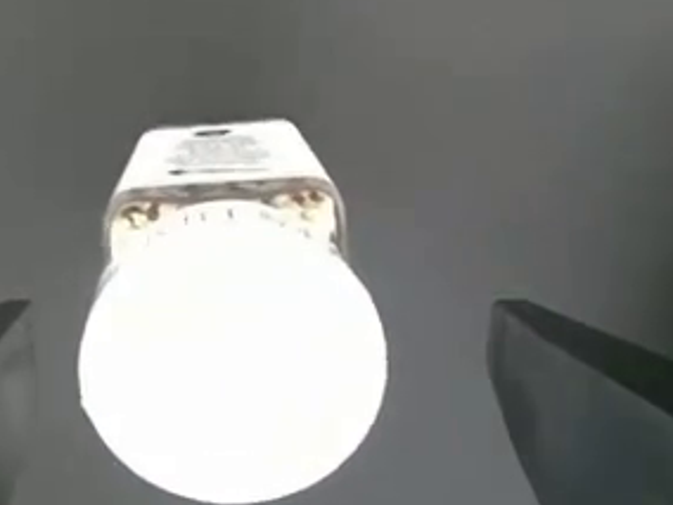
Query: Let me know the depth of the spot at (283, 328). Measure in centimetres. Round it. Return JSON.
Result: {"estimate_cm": 11}
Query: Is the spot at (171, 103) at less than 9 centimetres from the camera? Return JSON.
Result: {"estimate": false}
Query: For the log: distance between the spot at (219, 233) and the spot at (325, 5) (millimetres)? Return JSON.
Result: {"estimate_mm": 110}
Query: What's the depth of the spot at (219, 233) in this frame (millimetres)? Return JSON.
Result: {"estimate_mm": 113}
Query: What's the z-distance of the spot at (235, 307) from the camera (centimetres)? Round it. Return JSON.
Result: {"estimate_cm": 11}
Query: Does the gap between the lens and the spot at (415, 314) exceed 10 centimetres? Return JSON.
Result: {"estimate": true}
